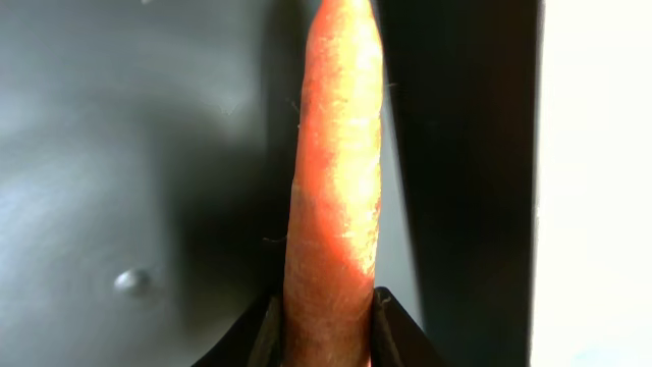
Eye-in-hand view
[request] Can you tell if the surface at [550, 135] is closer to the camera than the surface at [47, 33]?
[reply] no
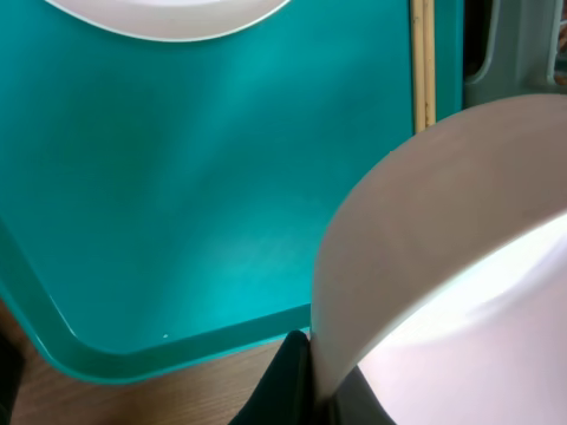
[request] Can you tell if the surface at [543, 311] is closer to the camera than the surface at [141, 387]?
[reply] yes
